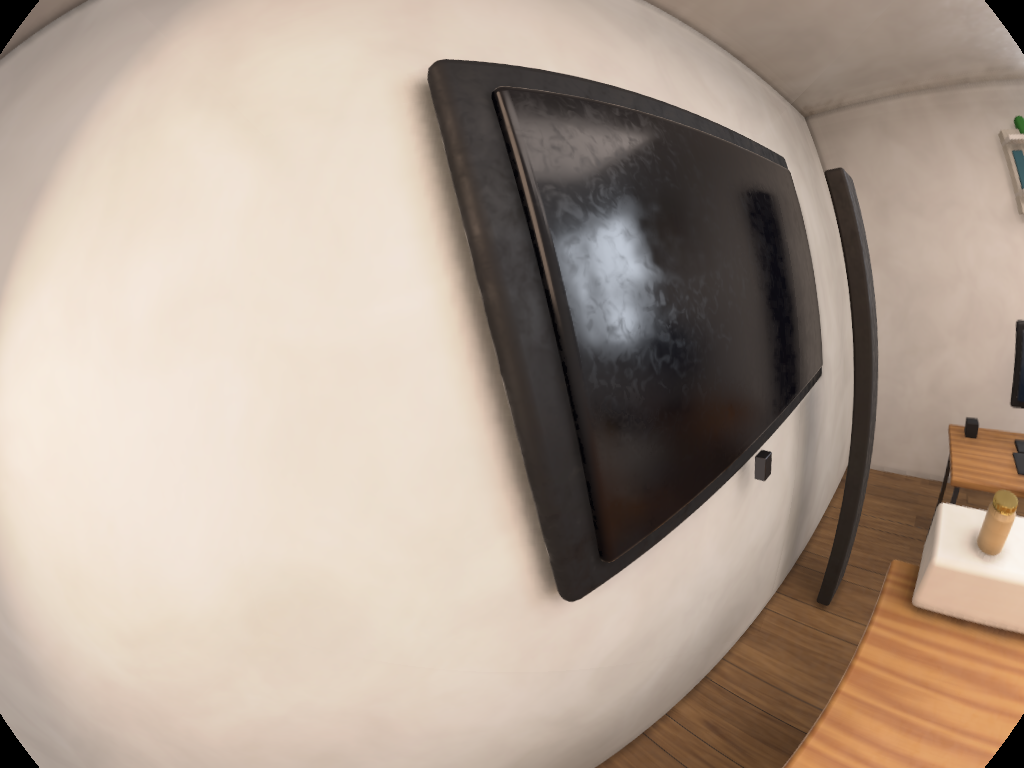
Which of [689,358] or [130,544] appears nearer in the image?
[130,544]

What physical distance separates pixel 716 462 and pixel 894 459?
104.88 inches

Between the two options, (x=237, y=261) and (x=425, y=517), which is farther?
(x=425, y=517)

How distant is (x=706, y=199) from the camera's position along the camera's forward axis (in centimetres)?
65.5

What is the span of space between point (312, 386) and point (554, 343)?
0.337 metres

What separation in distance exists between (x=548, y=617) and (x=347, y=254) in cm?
74.0

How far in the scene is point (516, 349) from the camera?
0.491m

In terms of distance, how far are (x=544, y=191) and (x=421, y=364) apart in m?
0.299

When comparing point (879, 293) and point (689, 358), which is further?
point (879, 293)

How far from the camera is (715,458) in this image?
27.85 inches

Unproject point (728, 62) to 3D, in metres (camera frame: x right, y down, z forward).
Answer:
(0.945, -1.403, 0.957)

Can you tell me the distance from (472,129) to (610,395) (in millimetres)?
443

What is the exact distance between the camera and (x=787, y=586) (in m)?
1.390

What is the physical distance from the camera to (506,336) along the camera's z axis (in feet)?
1.602

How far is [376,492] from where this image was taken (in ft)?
1.564

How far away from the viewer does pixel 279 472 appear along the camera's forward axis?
0.412 m

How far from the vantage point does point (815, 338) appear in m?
1.056

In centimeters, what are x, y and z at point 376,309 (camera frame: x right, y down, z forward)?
(-18.2, -10.0, 46.3)

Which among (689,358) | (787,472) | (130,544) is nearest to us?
(130,544)

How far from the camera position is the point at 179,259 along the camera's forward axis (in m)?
0.323

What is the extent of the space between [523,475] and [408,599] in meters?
0.282

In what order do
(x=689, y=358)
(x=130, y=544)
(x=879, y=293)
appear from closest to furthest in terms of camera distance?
1. (x=130, y=544)
2. (x=689, y=358)
3. (x=879, y=293)

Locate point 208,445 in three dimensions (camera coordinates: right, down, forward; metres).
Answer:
(-0.399, 0.081, 0.362)
